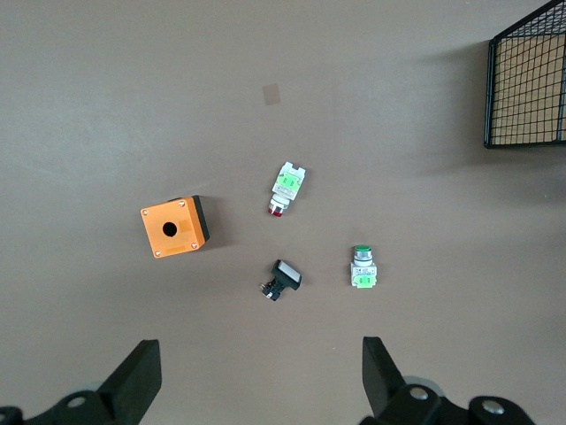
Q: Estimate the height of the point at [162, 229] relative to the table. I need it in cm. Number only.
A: 6.2
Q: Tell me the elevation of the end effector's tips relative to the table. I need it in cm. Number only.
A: 39.5
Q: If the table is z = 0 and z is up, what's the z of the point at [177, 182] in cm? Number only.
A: 0.0
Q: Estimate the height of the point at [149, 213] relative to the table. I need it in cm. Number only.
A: 6.2
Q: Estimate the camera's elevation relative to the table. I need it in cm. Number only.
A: 54.5
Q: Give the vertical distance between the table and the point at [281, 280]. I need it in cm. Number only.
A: 3.4
